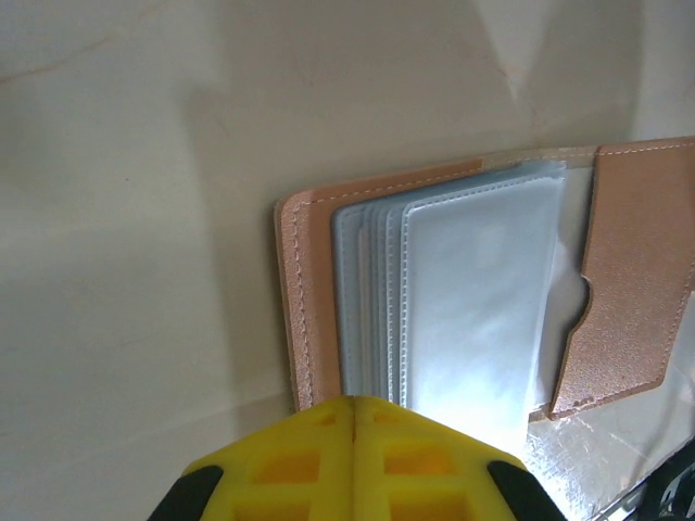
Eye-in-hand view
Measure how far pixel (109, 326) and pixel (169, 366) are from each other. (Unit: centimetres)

around 1.5 cm

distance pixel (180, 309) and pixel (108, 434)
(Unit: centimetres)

around 3.0 cm

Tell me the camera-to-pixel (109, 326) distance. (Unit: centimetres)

around 8.1 cm

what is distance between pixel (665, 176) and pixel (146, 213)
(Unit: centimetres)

around 15.3 cm

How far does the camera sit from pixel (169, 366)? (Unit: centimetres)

around 9.0 cm

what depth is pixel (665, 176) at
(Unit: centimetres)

around 13.7 cm

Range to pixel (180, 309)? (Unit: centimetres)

around 8.7 cm

